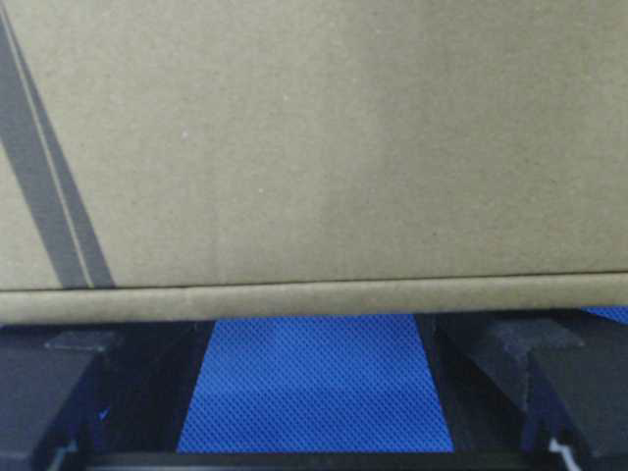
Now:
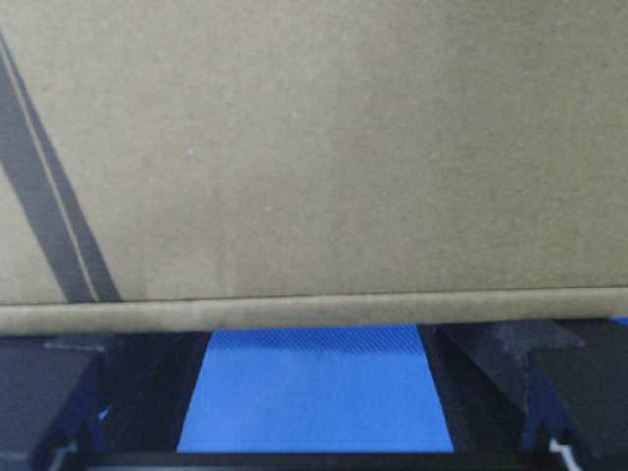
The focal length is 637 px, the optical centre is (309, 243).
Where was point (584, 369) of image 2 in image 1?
on the gripper
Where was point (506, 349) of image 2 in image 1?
on the gripper
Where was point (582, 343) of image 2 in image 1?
on the gripper
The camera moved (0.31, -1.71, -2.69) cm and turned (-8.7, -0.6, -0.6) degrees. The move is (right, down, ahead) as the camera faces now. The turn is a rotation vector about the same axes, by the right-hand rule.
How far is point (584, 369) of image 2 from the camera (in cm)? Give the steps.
In image 1: it moves with the camera, so can't triangulate
Depth: about 7.9 cm
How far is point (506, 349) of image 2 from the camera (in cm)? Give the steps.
In image 1: it moves with the camera, so can't triangulate
Depth: about 9.0 cm
